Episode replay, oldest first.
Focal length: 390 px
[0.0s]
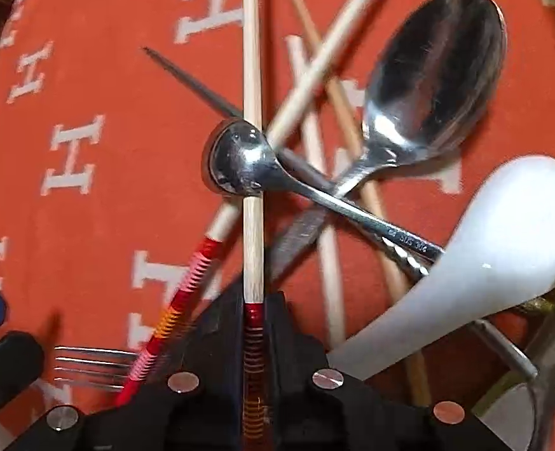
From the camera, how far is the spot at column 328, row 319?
13.0cm

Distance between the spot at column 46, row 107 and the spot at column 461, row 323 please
25.9cm

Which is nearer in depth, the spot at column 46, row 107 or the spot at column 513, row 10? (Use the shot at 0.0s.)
the spot at column 513, row 10

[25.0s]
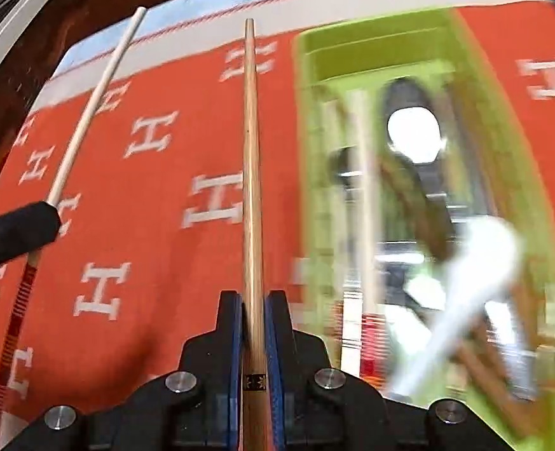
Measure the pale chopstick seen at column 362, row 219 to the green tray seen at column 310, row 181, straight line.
3.9cm

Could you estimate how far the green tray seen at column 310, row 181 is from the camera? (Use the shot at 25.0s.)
19.5cm

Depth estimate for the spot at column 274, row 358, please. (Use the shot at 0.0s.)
8.9cm

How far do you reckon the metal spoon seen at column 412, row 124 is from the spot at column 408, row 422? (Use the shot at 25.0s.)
18.6cm

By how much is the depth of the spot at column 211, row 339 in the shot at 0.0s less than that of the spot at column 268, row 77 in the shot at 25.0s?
22.3cm

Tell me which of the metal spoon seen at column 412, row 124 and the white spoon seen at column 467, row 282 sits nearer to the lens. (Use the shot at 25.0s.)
the white spoon

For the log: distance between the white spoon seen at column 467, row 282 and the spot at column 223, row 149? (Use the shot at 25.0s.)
20.0cm

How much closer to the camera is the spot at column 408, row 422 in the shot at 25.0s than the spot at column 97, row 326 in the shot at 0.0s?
10.2cm

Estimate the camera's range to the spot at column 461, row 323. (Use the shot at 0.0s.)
9.9cm

